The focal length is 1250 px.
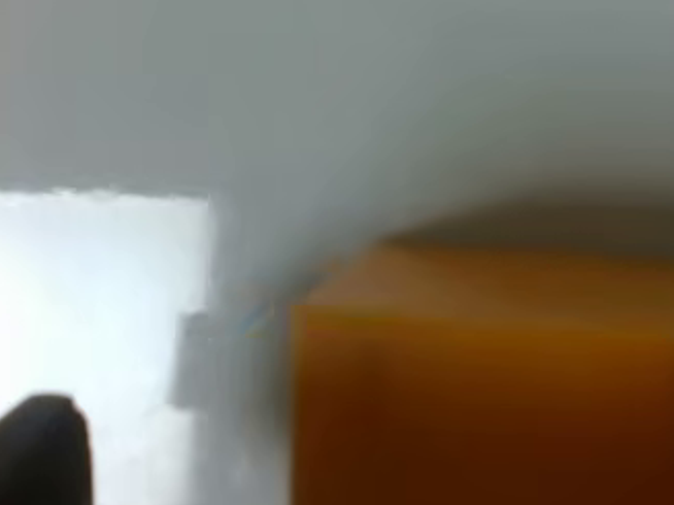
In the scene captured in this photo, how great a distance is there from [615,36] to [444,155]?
0.082ft

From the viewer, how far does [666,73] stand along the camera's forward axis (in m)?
0.146

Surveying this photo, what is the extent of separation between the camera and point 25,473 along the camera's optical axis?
4.30 inches

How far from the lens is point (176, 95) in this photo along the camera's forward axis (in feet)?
0.517

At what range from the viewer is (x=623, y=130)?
14.8 centimetres

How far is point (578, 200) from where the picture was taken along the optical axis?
0.150m

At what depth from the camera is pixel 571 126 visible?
0.149 m

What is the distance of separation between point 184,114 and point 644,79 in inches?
2.24

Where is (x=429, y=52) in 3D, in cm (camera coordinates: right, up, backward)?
(1.1, 2.4, -15.0)

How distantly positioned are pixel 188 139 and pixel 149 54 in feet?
0.038

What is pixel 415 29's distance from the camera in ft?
0.493

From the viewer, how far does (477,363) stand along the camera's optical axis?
0.114 m

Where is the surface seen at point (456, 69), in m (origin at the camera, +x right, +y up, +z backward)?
(0.014, 0.022, -0.150)

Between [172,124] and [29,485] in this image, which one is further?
[172,124]

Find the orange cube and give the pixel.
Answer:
(530, 462)

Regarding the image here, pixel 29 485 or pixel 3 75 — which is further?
pixel 3 75

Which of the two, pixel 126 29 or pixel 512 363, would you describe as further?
pixel 126 29

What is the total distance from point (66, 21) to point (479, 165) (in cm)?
5.5
